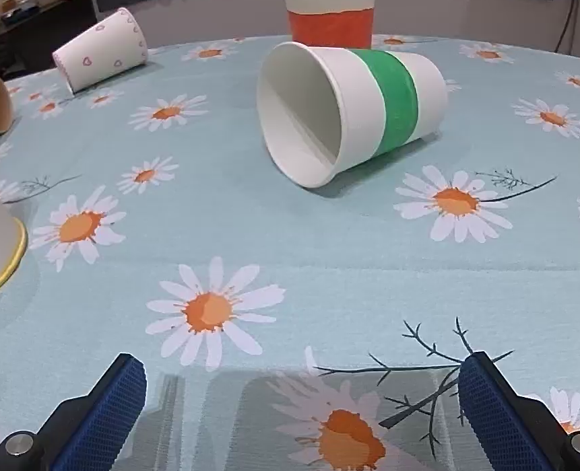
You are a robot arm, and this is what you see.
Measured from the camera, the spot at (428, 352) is 14 centimetres away.
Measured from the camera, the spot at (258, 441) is 12 centimetres away.
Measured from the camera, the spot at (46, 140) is 30 centimetres away.
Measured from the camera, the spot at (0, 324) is 16 centimetres away.
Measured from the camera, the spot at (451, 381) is 13 centimetres away.
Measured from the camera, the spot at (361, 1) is 25 centimetres away.
